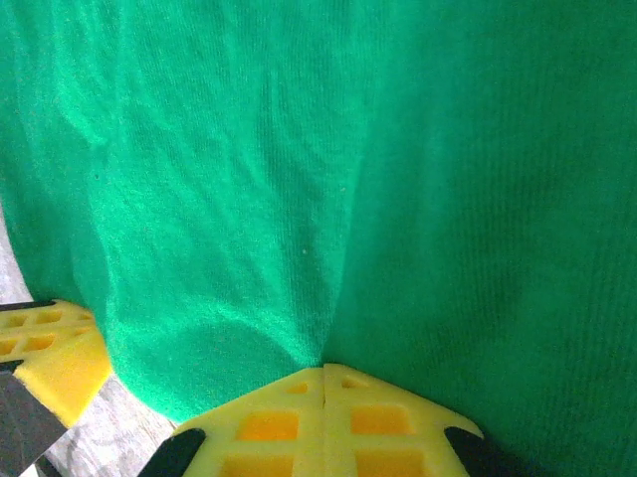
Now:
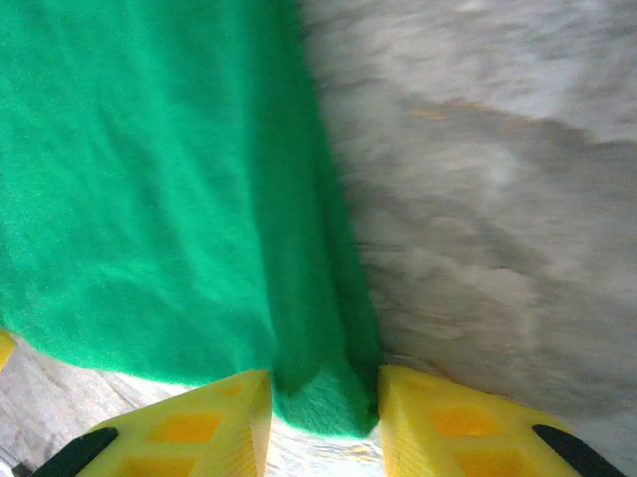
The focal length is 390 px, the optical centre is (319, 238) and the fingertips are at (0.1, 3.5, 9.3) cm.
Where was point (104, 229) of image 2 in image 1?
[231, 264]
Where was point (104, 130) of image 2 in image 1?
[259, 147]
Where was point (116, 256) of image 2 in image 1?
[243, 300]
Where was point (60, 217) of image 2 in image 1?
[163, 238]
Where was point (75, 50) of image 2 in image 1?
[245, 42]
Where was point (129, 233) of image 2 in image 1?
[267, 277]
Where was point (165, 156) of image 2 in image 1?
[343, 192]
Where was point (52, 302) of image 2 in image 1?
[133, 332]
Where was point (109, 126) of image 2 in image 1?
[269, 144]
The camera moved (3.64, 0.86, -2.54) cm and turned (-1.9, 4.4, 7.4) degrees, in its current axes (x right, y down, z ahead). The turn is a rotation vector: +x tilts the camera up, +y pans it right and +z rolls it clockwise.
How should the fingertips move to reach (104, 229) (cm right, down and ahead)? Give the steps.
In image 1: (231, 264)
Lens distortion: small
Without the rotation = (231, 264) rotated by (1.9, -4.4, -7.4) degrees = (203, 265)
Shift in x = 203 − 104 = 99 px
Pixels from centre = 203 − 319 = -116 px
Depth = (focal length × move right − pixels from centre × move ahead) ÷ shift = (390 × 3.64 − (-116) × (-2.54)) ÷ 99 = (1419.6 − 294.64) ÷ 99 = 1124.96 ÷ 99 = 11.4 cm
Right of the camera = (x − centre x) × depth ÷ focal length = (104 − 319) × 11.4 ÷ 390 = -6.3 cm
Down from the camera = (y − centre y) × depth ÷ focal length = (229 − 238) × 11.4 ÷ 390 = -0.3 cm
Offset = (right, down, depth) − fingertips = (-6.3, -0.3, 11.4) − (0.1, 3.5, 9.3) = (-6.4, -3.8, 2.1) cm
If I closed now, would that point be between the fingertips? no
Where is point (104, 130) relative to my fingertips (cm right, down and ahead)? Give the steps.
In image 1: (259, 147)
Lens distortion: small
Without the rotation = (259, 147) rotated by (1.9, -4.4, -7.4) degrees = (215, 142)
Shift in x = 215 − 104 = 111 px
Pixels from centre = 215 − 319 = -104 px
Depth = (focal length × move right − pixels from centre × move ahead) ÷ shift = (390 × 3.64 − (-104) × (-2.54)) ÷ 111 = (1419.6 − 264.16) ÷ 111 = 1155.44 ÷ 111 = 10.4 cm
Right of the camera = (x − centre x) × depth ÷ focal length = (104 − 319) × 10.4 ÷ 390 = -5.7 cm
Down from the camera = (y − centre y) × depth ÷ focal length = (130 − 238) × 10.4 ÷ 390 = -2.9 cm
Offset = (right, down, depth) − fingertips = (-5.7, -2.9, 10.4) − (0.1, 3.5, 9.3) = (-5.8, -6.4, 1.1) cm
If I closed now, would that point be between the fingertips? no
